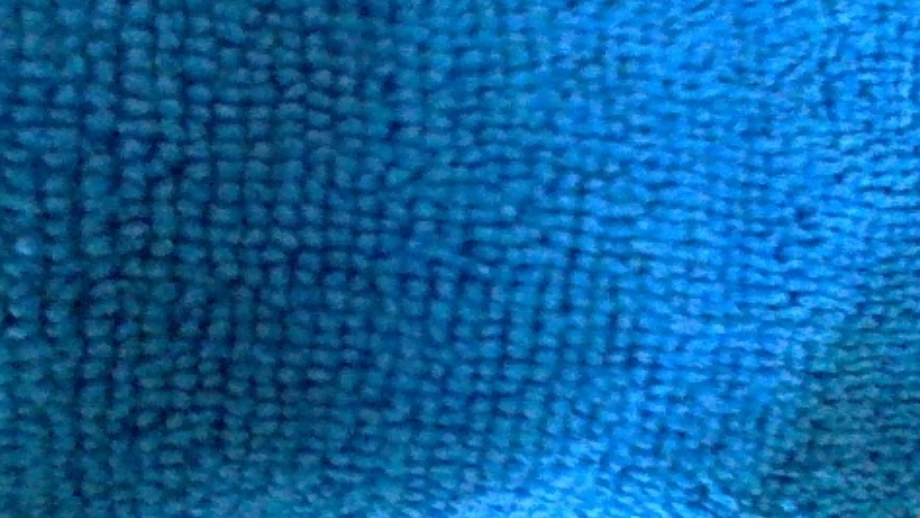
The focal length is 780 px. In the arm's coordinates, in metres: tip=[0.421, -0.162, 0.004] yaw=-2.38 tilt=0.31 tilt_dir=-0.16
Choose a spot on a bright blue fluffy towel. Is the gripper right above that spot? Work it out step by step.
Bright blue fluffy towel: at (330, 218)
Where the gripper would land: (430, 478)
Offset right in the image ≈ -0.006 m
Offset up in the image ≈ 0.039 m
Image right, in the arm's axes = (cos(yaw), sin(yaw)) = (cos(-2.38), sin(-2.38)) = (-0.724, -0.690)
Image up, in the arm's axes = (-sin(yaw), cos(yaw)) = (0.690, -0.724)
Move = offset right × image right + offset up × image up = -0.006 × (-0.724, -0.690) + 0.039 × (0.690, -0.724) = (0.031, -0.024) m
Goal = tip + move = (0.421, -0.162) + (0.031, -0.024) = (0.452, -0.186) m
Distance to move = √(0.031² + (-0.024)²) = 0.039 m
Lined up (within 0.02 m)? 0.039 ≥ 0.02, so no
